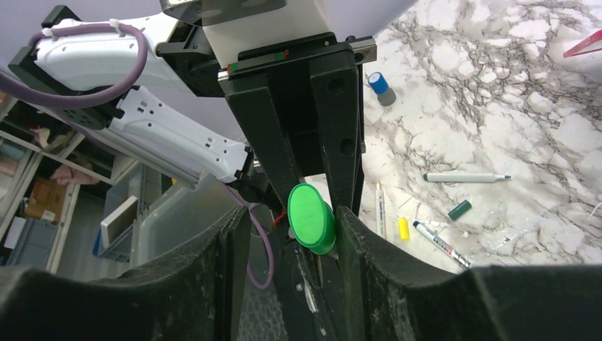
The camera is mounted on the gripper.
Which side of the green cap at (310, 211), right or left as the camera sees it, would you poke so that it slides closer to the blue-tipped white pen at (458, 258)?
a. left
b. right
a
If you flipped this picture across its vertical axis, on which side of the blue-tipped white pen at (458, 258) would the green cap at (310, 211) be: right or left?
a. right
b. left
a
